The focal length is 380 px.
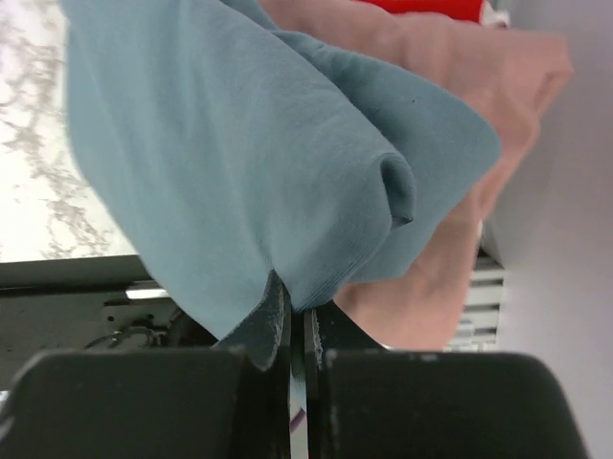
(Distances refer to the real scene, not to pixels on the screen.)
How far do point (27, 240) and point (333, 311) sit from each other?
1.225 feet

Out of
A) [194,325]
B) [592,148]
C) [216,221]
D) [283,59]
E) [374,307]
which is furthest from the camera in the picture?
[194,325]

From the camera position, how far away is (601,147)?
0.245 meters

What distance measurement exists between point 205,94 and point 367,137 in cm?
8.1

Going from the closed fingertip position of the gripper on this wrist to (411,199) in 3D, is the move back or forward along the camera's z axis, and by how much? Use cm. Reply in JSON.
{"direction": "back", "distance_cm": 2.6}

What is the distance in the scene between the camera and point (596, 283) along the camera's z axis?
26.0 cm

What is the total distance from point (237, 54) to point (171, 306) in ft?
0.952

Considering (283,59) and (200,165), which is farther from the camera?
(200,165)

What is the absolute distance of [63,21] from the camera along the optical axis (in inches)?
11.62

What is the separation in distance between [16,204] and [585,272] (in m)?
0.480

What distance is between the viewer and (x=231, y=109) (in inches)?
5.72

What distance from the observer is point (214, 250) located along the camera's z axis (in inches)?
7.11

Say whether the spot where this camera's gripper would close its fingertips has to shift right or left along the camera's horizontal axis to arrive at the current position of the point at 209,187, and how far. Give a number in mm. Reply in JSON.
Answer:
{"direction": "left", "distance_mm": 42}

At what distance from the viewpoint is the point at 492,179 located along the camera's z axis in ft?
0.641

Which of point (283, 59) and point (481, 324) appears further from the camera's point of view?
point (481, 324)

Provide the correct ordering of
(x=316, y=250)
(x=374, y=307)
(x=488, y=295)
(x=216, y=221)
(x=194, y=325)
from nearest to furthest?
(x=316, y=250)
(x=216, y=221)
(x=374, y=307)
(x=194, y=325)
(x=488, y=295)

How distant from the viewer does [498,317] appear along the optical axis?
398 mm

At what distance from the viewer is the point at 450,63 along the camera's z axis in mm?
191

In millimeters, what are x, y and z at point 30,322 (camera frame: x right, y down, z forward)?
(-283, 95, 381)

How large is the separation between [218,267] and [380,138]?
0.101 metres

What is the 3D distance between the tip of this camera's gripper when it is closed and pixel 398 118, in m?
0.077

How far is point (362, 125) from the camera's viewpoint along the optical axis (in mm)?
124

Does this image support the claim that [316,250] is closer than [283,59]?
Yes

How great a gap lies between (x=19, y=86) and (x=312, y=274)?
0.342 metres

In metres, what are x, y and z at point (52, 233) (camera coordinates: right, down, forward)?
(-0.241, 0.003, 0.354)

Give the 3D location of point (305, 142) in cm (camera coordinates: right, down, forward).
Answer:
(0.0, -2.9, 12.2)

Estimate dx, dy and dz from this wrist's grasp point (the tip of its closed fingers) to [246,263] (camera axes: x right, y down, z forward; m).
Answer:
(-0.023, -0.006, 0.014)
